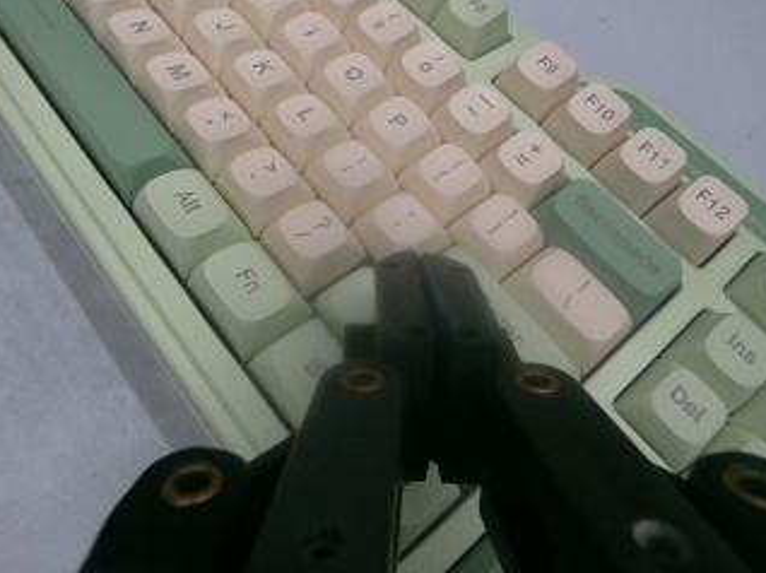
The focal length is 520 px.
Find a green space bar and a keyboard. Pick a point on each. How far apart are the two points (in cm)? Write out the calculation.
Green space bar: at (133, 148), depth ≈ 11.8 cm
Keyboard: at (268, 138), depth ≈ 13.1 cm
Difference in the image plane ≈ 2.9 cm
Depth difference = 13.1 - 11.8 = 1.3 cm
Total distance = √(difference in the image plane² + depth difference²) = √(2.9² + 1.3²) = 3.2 cm
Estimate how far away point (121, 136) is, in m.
0.120
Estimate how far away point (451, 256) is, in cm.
11.9
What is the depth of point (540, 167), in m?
0.130
